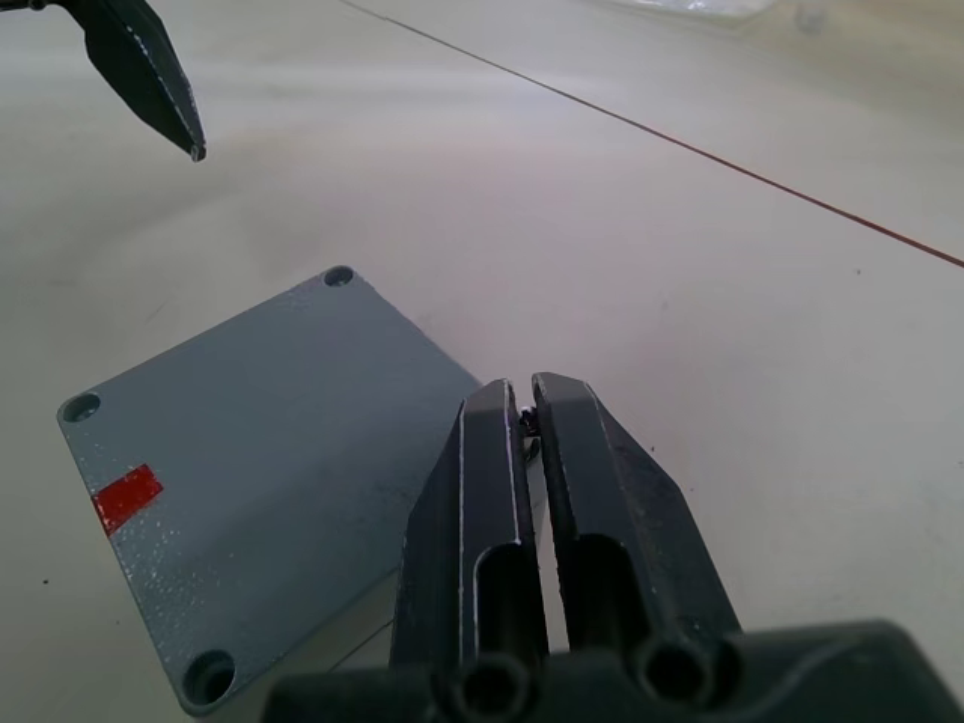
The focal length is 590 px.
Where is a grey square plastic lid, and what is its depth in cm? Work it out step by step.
Position in the image: (256, 463)
Edges: (120, 565), (476, 387)
Apparent span = √((476 - 120)² + (565 - 387)²) = 398 px
True span ≈ 6.6 cm
Depth = focal length · true span / apparent span = 590 · 6.6 / 398 = 9.8 cm
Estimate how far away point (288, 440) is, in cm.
10.6
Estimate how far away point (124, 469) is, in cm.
10.4
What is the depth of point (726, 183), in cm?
26.2
